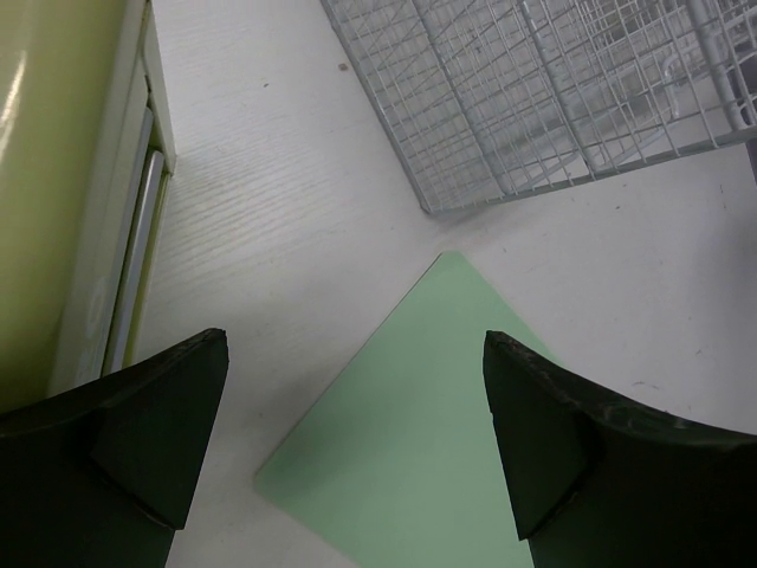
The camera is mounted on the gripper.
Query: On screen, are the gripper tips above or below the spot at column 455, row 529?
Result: above
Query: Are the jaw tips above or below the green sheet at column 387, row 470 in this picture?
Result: above
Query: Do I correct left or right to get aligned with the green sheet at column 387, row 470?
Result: right
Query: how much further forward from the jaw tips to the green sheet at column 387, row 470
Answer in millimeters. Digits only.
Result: 29
